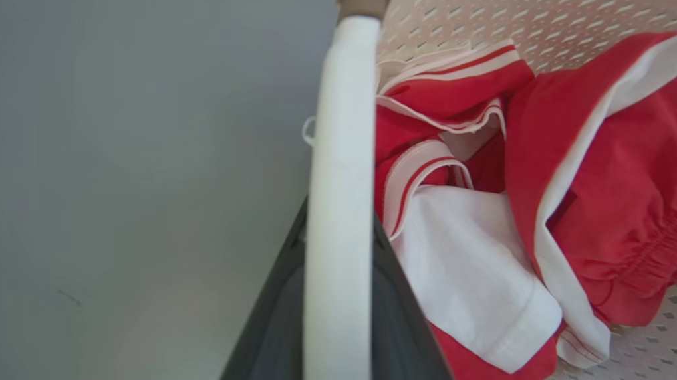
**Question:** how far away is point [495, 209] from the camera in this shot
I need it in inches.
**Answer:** Looks like 7.1 in.

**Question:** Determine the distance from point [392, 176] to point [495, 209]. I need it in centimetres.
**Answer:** Estimated: 6.3 cm.

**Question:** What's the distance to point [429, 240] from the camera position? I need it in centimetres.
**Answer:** About 18.1 cm.

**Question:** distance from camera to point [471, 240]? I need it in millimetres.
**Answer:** I'd say 174 mm.

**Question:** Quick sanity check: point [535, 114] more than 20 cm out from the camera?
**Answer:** No.

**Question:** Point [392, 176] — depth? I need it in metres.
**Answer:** It's roughly 0.163 m from the lens.

